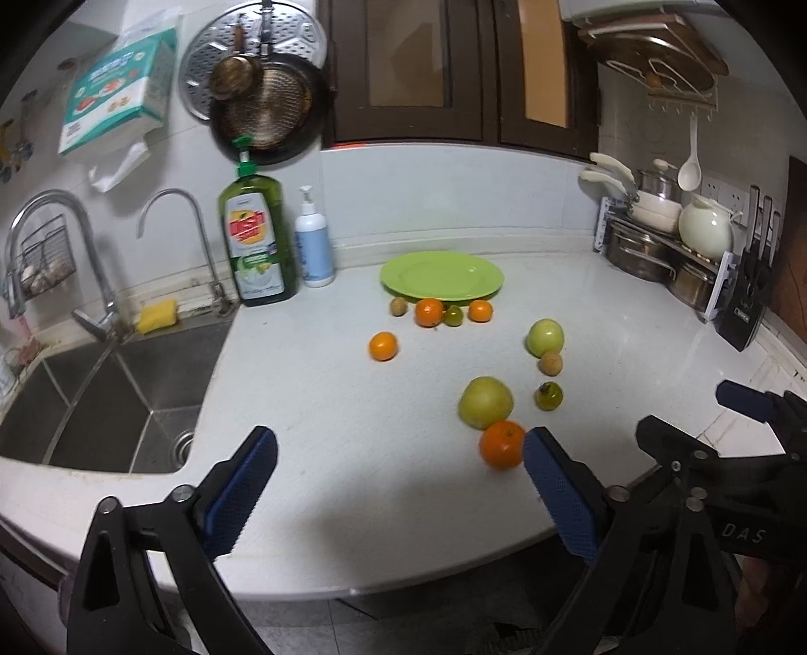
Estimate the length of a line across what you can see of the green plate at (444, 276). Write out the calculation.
True size ≈ 22.6 cm
Edge pixels: (381, 270), (503, 281)
Apparent size = sqrt((503 - 381)^2 + (281 - 270)^2) = 122 px
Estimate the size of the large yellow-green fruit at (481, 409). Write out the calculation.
True size ≈ 4.9 cm
Edge pixels: (470, 426), (500, 382)
Apparent size = sqrt((500 - 470)^2 + (426 - 382)^2) = 53 px
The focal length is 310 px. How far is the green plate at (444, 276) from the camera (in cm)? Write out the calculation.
Distance = focal length * true size / apparent size = 310 * 22.6 / 122 = 57.4 cm
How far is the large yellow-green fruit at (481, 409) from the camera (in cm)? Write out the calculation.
Distance = focal length * true size / apparent size = 310 * 4.9 / 53 = 28.7 cm
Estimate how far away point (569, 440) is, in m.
0.265
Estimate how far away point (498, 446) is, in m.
0.235
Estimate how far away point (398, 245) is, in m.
0.638
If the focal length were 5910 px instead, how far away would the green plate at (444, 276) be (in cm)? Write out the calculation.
Distance = focal length * true size / apparent size = 5910 * 22.6 / 122 = 1094.8 cm
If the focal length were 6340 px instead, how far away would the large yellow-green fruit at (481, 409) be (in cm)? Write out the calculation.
Distance = focal length * true size / apparent size = 6340 * 4.9 / 53 = 586.2 cm
